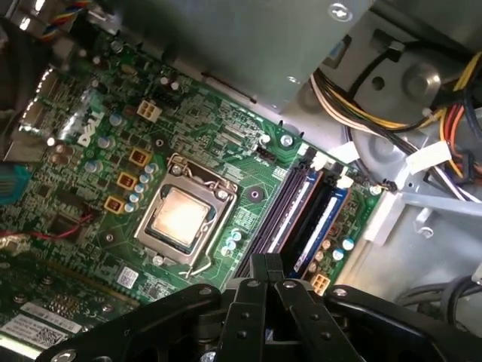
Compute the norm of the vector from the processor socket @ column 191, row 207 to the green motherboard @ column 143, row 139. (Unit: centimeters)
5.7 cm
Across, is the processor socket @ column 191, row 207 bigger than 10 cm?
No
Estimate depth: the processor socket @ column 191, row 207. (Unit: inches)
8.0 in
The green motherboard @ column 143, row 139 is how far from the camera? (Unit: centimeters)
20.5 cm
